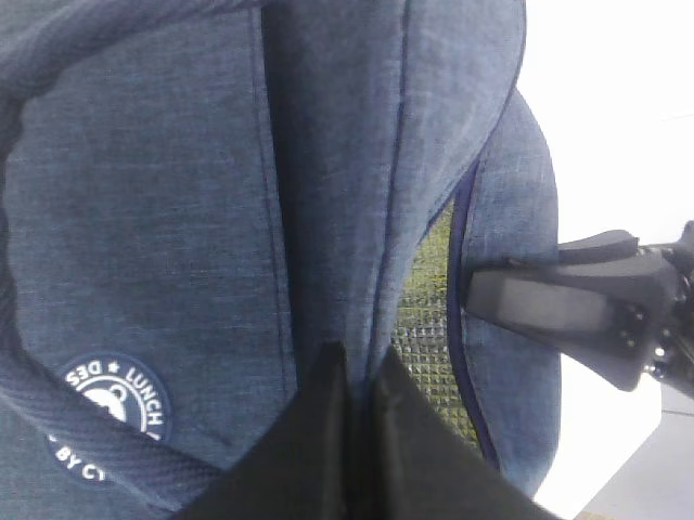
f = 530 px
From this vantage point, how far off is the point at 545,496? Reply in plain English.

Depth: 542 mm.

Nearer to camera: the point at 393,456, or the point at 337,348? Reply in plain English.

Going with the point at 393,456.

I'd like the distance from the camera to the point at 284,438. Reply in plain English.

The point at 284,438 sits about 80 mm away.

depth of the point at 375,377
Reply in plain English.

That's 100 mm.

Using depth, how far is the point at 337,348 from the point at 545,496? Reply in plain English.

Best guess: 530 mm.

